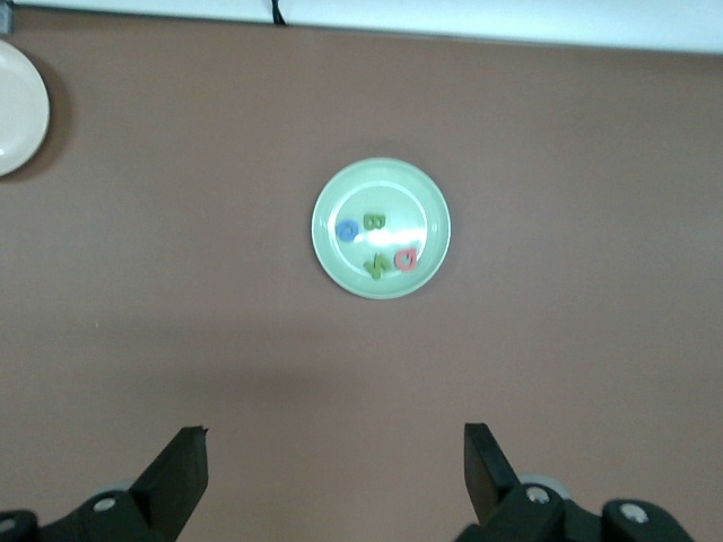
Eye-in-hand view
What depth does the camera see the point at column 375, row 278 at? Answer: About 639mm
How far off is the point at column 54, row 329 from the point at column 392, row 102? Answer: About 601mm
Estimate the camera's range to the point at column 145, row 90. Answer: About 640mm
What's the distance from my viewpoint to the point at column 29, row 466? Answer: About 636mm
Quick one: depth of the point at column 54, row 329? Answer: About 637mm
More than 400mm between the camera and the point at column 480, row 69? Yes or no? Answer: Yes
